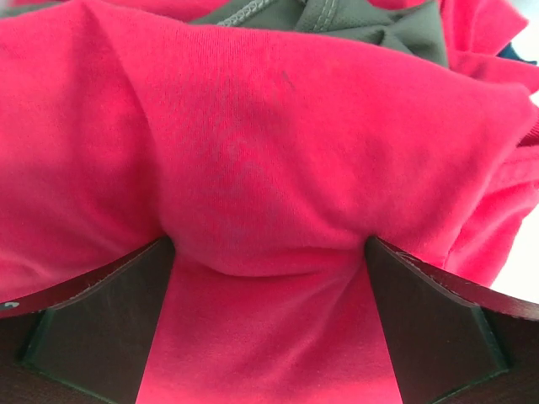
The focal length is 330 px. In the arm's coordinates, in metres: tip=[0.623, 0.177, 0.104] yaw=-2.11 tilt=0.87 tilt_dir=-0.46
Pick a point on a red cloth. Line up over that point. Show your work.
Red cloth: pixel (269, 247)
Where the gripper would land: (259, 248)
Gap right in the picture ≈ 0.007 m
Gap up in the picture ≈ 0.003 m
Picture right, in the arm's axes = (cos(yaw), sin(yaw)) = (cos(-2.11), sin(-2.11)) = (-0.513, -0.858)
Picture up, in the arm's axes = (-sin(yaw), cos(yaw)) = (0.858, -0.513)
Move = gap right · picture right + gap up · picture up = 0.007 · (-0.513, -0.858) + 0.003 · (0.858, -0.513) = (-0.001, -0.008) m
Target = tip + move = (0.623, 0.177) + (-0.001, -0.008) = (0.622, 0.169) m
Distance to move = √((-0.001)² + (-0.008)²) = 0.008 m
Lined up to begin with (within 0.02 m)? 0.008 < 0.02, so yes
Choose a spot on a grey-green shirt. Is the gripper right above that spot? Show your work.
Grey-green shirt: pixel (337, 20)
Where the gripper would land: (259, 248)
Gap right in the picture ≈ 0.035 m
Gap up in the picture ≈ 0.101 m
Picture right, in the arm's axes = (cos(yaw), sin(yaw)) = (cos(-2.11), sin(-2.11)) = (-0.513, -0.858)
Picture up, in the arm's axes = (-sin(yaw), cos(yaw)) = (0.858, -0.513)
Move = gap right · picture right + gap up · picture up = 0.035 · (-0.513, -0.858) + 0.101 · (0.858, -0.513) = (0.069, -0.082) m
Target = tip + move = (0.623, 0.177) + (0.069, -0.082) = (0.692, 0.095) m
Distance to move = √(0.069² + (-0.082)²) = 0.107 m
Lined up (within 0.02 m)? 0.107 ≥ 0.02, so no
